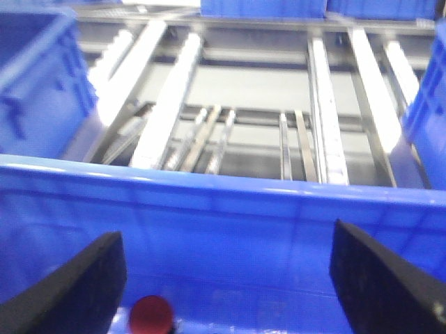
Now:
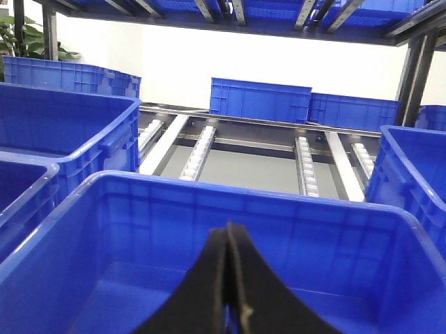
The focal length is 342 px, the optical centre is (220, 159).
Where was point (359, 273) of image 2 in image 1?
hidden
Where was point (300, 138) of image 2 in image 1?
[315, 44]
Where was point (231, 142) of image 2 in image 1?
[224, 57]
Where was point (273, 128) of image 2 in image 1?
[280, 32]
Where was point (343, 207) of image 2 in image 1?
[381, 204]
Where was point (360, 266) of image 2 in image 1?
hidden
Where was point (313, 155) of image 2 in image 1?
[331, 67]
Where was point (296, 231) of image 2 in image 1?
[300, 233]
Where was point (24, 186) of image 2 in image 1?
out of view
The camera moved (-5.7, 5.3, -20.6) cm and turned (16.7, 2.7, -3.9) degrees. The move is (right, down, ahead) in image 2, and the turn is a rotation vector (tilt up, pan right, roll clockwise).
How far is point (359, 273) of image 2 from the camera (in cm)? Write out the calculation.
Same point in image 1: hidden, so can't triangulate
Depth by eye ≈ 49.6 cm
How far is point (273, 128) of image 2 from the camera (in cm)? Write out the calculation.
Same point in image 1: (280, 32)
Lens distortion: small
Corrected for the turn = (280, 32) rotated by (-16.7, -2.7, 3.9) degrees = (265, 141)
Shift in y = 141 - 128 = 13 px
Pixels from centre = 141 - 159 = -18 px
Depth = (focal length * move down - pixels from centre * move ahead) / shift = (342 * 5.3 - (-18) * (-20.6)) / 13 = (1812.6 - 370.8) / 13 = 1441.8 / 13 = 110.9 cm
